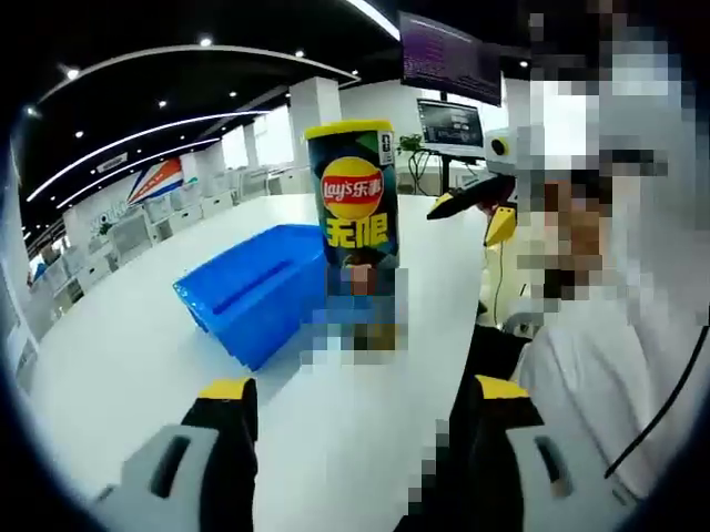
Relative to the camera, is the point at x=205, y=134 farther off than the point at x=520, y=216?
Yep.
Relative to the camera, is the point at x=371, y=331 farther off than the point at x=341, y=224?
Yep.
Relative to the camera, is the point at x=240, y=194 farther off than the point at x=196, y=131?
Nope.
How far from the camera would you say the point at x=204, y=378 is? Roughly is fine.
I'd say 20 cm.
